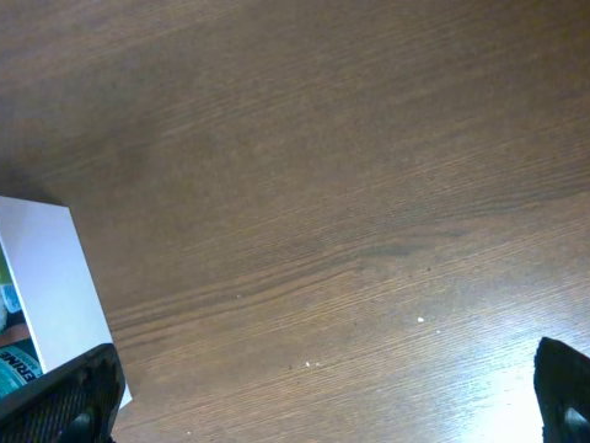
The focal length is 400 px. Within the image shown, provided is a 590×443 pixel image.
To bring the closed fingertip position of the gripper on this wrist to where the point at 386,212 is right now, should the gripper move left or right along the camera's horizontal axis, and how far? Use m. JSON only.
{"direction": "right", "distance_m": 0.079}

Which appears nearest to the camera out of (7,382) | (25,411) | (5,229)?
(25,411)

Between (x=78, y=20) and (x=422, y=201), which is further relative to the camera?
(x=78, y=20)

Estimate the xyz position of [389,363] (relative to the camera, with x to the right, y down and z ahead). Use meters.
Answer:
(0.084, 0.126, 0.349)

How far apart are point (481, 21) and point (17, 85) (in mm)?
453

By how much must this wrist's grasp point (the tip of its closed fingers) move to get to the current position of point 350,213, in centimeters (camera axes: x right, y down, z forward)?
(4.7, -4.2, 26.8)

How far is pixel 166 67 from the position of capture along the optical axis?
38.9 cm

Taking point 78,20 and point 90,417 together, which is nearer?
point 90,417

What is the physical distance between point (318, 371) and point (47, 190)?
30.7 centimetres

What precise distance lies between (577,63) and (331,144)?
241 mm

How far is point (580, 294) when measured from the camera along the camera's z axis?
339mm

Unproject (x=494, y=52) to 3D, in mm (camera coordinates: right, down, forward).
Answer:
(188, -159, 363)

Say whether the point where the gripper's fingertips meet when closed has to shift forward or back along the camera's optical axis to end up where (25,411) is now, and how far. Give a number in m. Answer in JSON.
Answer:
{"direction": "back", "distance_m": 0.028}

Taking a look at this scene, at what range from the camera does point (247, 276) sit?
1.202ft

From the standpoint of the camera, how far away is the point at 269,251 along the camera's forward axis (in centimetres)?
36.6

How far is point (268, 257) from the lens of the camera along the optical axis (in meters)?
0.366

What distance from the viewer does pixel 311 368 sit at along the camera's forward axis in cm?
35.5

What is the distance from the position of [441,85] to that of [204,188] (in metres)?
0.241

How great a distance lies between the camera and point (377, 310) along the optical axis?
35.4cm

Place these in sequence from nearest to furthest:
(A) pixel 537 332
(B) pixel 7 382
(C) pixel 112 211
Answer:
1. (B) pixel 7 382
2. (A) pixel 537 332
3. (C) pixel 112 211

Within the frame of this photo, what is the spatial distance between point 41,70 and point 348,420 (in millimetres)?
442

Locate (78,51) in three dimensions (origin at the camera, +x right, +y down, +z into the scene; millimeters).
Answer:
(-213, -167, 399)

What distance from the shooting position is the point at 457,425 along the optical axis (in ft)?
1.116

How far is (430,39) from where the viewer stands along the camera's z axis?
36.9 centimetres

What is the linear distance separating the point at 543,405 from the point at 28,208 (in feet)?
1.215

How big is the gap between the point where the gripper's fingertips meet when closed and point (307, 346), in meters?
0.273

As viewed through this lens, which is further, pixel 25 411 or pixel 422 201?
pixel 422 201
